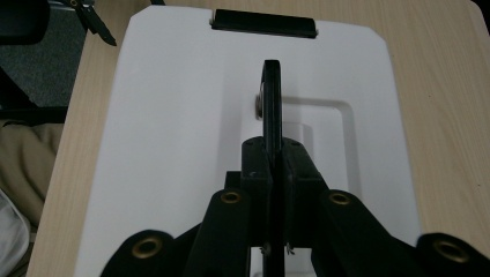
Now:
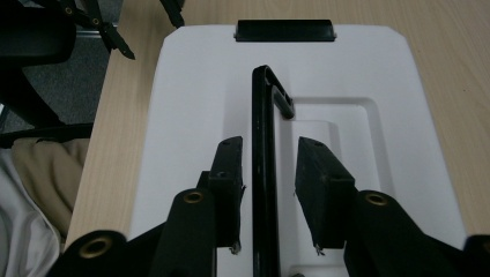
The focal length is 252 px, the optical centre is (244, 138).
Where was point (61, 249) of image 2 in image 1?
[32, 239]
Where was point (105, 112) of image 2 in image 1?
[80, 100]
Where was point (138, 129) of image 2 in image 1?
hidden
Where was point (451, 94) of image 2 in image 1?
[419, 98]
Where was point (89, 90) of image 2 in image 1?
[61, 68]
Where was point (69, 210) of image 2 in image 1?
[41, 199]
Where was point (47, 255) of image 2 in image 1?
[16, 245]
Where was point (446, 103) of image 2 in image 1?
[414, 106]
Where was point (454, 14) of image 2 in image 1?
[428, 20]
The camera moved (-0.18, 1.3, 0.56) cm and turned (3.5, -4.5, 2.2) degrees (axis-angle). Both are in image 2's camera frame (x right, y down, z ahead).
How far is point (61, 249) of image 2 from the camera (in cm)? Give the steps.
In image 1: (32, 239)
Lens distortion: small
Corrected for the turn = (32, 239) rotated by (-3.5, 4.5, -2.2) degrees = (63, 258)
Shift in y = 258 - 249 = 9 px, too small to triangulate
Depth ~ 34.5 cm
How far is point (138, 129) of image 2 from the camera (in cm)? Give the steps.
In image 1: hidden, so can't triangulate
Depth ~ 30.7 cm
